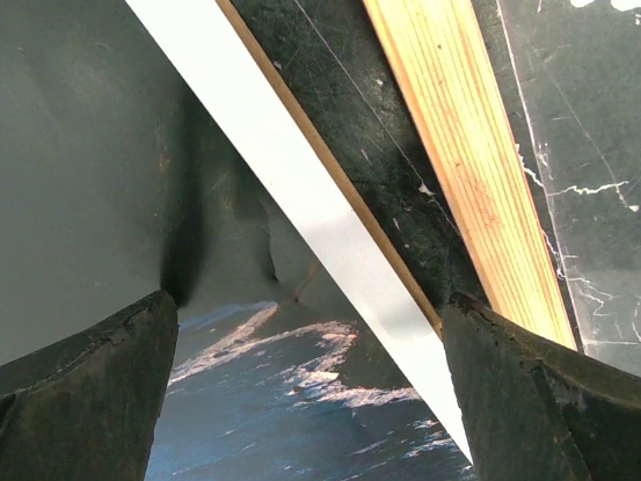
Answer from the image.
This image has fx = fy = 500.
**The point at (x=313, y=106) is how far from the camera? (in m) Return JSON.**
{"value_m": 0.122}

**which one closer to camera, the point at (x=431, y=133) or the point at (x=598, y=259)? Return JSON.**
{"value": "point at (x=431, y=133)"}

**The point at (x=255, y=8) — depth? (in m) Return JSON.**
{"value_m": 0.110}

**For the point at (x=225, y=58) and the point at (x=249, y=243), which is farther from the camera? Return JSON.**
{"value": "point at (x=249, y=243)"}

**Let me know the depth of the point at (x=269, y=237). (in m) Return JSON.**
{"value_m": 0.138}

